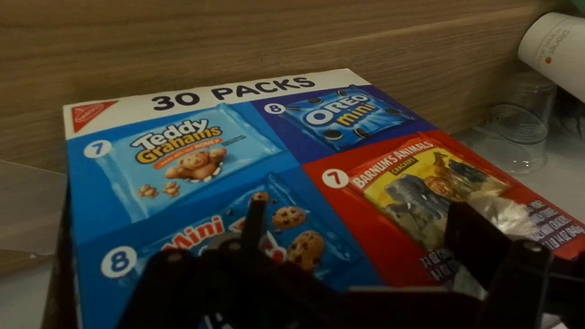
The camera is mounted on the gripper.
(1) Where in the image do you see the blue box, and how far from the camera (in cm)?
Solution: <196, 155>, 20.1 cm
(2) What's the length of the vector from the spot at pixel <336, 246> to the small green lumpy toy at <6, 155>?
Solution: I'd need a view that shows the small green lumpy toy, and this one doesn't.
